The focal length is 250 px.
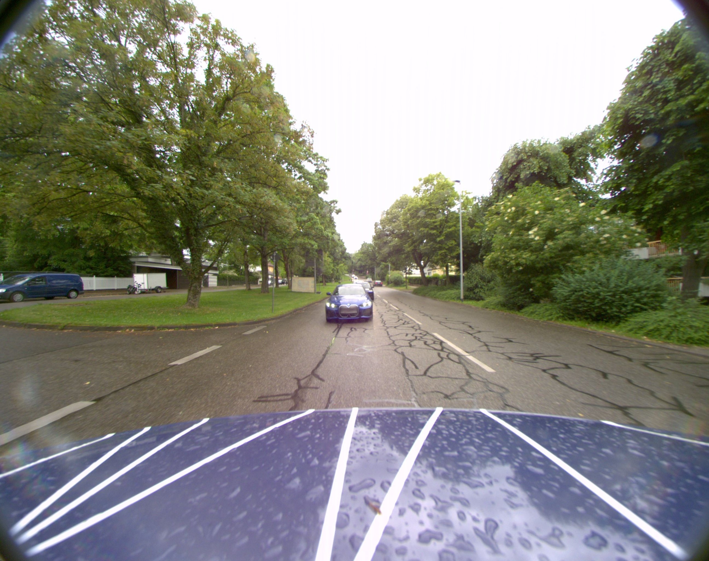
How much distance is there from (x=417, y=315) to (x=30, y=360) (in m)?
11.5

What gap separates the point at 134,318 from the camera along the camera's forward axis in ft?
32.3

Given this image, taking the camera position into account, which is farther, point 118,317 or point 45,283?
point 45,283

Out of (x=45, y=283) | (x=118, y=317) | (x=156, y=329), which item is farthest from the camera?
(x=45, y=283)

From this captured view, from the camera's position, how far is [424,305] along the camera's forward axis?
53.2ft

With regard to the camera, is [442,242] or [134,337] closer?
[134,337]

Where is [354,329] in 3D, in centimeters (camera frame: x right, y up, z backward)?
(-6, -164, -890)

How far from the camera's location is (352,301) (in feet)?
31.1

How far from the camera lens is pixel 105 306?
40.1ft

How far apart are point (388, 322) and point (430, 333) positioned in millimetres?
2596

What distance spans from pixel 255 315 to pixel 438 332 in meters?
8.32

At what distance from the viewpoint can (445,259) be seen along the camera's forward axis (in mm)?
20386

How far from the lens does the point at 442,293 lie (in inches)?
820

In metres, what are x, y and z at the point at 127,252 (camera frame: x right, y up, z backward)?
(-27.11, 3.58, -29.51)

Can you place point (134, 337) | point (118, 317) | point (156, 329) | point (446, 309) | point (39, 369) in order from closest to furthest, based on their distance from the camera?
point (39, 369) < point (134, 337) < point (156, 329) < point (118, 317) < point (446, 309)

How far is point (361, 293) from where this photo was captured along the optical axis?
469 inches

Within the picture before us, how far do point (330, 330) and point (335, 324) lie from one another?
1192 millimetres

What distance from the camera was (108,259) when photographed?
26.3m

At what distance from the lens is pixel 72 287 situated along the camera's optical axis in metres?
17.8

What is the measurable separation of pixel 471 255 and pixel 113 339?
26207 millimetres

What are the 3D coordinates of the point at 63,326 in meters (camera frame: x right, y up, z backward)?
(-9.21, -1.35, -7.85)

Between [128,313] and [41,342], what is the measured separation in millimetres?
4596
